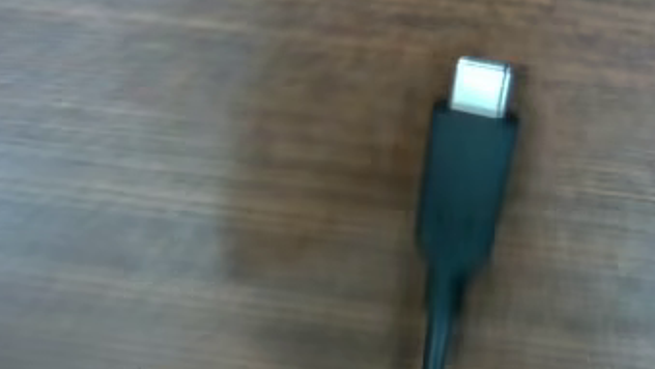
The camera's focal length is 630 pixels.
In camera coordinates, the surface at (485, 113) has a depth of 3.3 in.
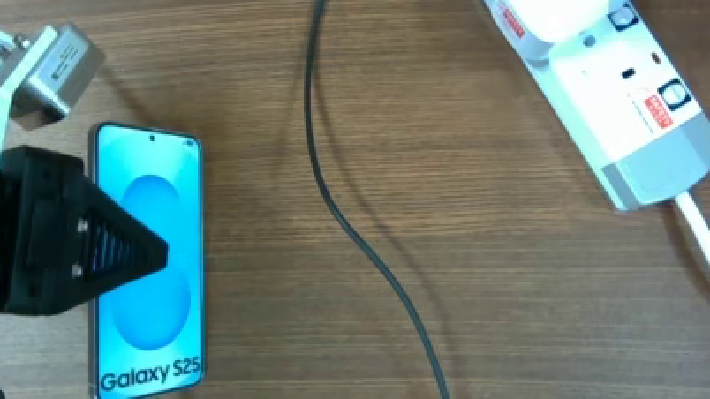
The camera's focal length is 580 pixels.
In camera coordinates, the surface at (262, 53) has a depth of 14.1 in.
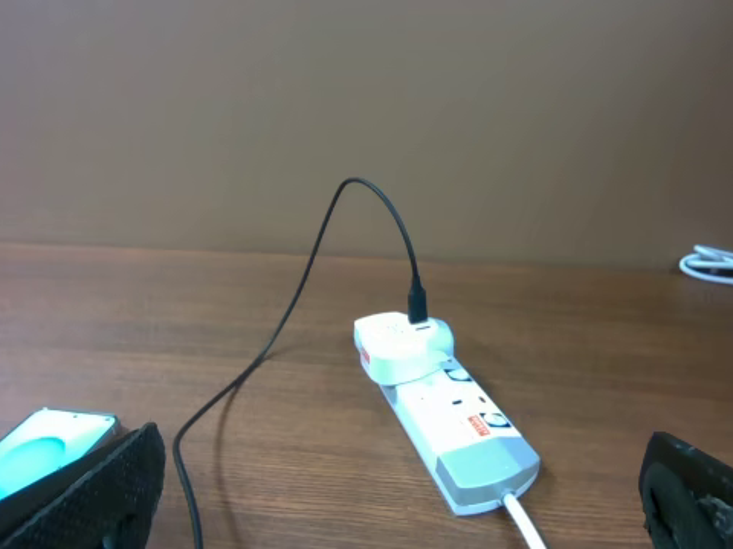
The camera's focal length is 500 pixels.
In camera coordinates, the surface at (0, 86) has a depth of 24.5 in.
